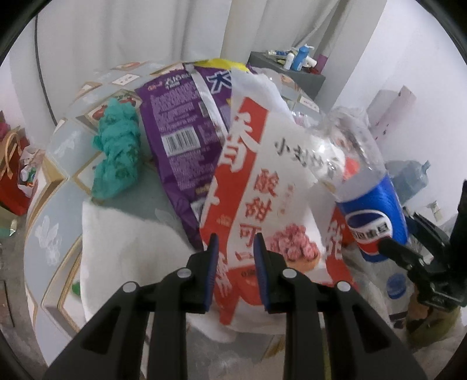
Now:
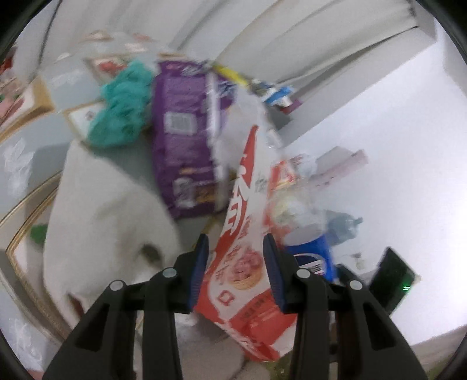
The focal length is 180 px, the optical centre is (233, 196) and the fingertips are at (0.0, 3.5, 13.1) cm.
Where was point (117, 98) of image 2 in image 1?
[107, 144]
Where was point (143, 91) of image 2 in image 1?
[125, 128]
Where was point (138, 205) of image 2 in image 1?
[152, 242]
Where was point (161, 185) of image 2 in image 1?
[179, 213]
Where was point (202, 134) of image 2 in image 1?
[210, 142]
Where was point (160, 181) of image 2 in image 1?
[178, 209]
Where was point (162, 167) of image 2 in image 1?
[177, 194]
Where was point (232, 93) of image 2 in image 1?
[226, 80]
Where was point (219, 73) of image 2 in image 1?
[206, 68]
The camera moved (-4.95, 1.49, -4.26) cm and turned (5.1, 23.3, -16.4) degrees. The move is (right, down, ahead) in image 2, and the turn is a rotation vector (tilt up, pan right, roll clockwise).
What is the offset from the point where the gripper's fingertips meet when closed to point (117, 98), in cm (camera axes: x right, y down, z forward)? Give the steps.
Same point in image 1: (107, 144)
Lens distortion: large, but it has little effect on this depth
Without the rotation = (107, 144) rotated by (-5.1, -23.3, 16.4) degrees = (-12, 78)
Parallax in x = -12 - 117 = -129 px
Pixels from centre = -12 - 233 = -245 px
Depth = (focal length * move right - pixels from centre * move ahead) / parallax = (180 * (-4.95) - (-245) * (-4.26)) / (-129) = (-891 - 1043.7) / (-129) = -1934.7 / (-129) = 15.0 cm
Right of the camera ≈ -13.2 cm
Down from the camera ≈ -11.2 cm
Offset = (right, down, depth) - fingertips = (-13.2, -11.2, 15.0) - (0.0, 3.5, 13.1) = (-13.2, -14.7, 1.9) cm
If I closed now, would that point be between the fingertips? no
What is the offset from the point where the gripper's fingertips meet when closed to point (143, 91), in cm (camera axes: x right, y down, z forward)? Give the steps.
Same point in image 1: (125, 128)
Lens distortion: large, but it has little effect on this depth
Without the rotation = (125, 128) rotated by (-5.1, -23.3, 16.4) degrees = (31, 73)
Parallax in x = 31 - 143 = -112 px
Pixels from centre = 31 - 233 = -202 px
Depth = (focal length * move right - pixels from centre * move ahead) / parallax = (180 * (-4.95) - (-202) * (-4.26)) / (-112) = (-891 - 860.52) / (-112) = -1751.52 / (-112) = 15.6 cm
Right of the camera ≈ -10.1 cm
Down from the camera ≈ -11.7 cm
Offset = (right, down, depth) - fingertips = (-10.1, -11.7, 15.6) - (0.0, 3.5, 13.1) = (-10.1, -15.2, 2.5) cm
If I closed now, would that point be between the fingertips? no
